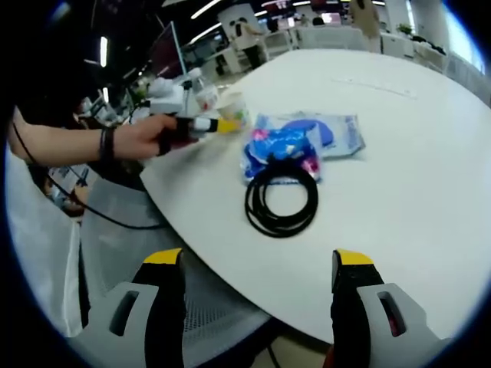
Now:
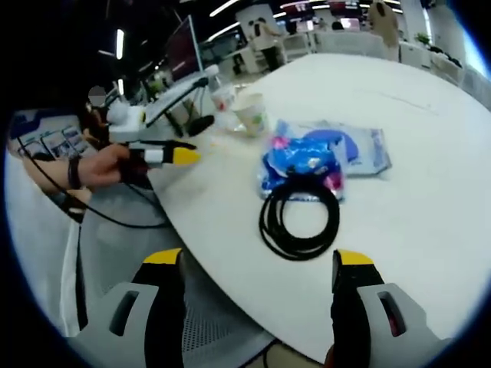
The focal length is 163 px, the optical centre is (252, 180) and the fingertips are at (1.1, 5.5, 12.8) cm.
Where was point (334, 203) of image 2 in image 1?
[312, 184]
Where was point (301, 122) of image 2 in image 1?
[280, 115]
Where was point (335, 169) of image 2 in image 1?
[311, 153]
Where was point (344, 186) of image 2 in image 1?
[320, 168]
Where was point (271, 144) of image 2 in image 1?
[252, 136]
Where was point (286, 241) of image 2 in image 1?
[270, 220]
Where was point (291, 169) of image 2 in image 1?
[270, 156]
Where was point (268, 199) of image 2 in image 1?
[252, 185]
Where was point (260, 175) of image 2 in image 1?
[242, 164]
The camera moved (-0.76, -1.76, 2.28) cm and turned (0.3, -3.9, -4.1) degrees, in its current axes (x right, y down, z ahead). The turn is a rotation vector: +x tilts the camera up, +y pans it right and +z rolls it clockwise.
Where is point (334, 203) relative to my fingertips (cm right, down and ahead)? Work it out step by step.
Same point in image 1: (312, 184)
Lens distortion: too large to triangulate
Estimated depth ≈ 18.3 cm
Right of the camera ≈ 10.2 cm
Down from the camera ≈ 3.0 cm
Offset = (right, down, depth) - fingertips = (10.2, 3.0, 18.3) - (1.1, 5.5, 12.8) = (9.1, -2.5, 5.5) cm
Between the fingers? no
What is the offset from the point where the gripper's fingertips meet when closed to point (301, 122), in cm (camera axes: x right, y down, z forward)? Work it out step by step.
Same point in image 1: (280, 115)
Lens distortion: small
Without the rotation = (280, 115) rotated by (-0.3, 3.9, 4.1) degrees = (296, 118)
Disparity in x = 296 - 301 = -5 px, too small to triangulate
Estimated depth ≈ 30.2 cm
Right of the camera ≈ 10.0 cm
Down from the camera ≈ -11.6 cm
Offset = (right, down, depth) - fingertips = (10.0, -11.6, 30.2) - (1.1, 5.5, 12.8) = (8.9, -17.1, 17.4) cm
Between the fingers? no
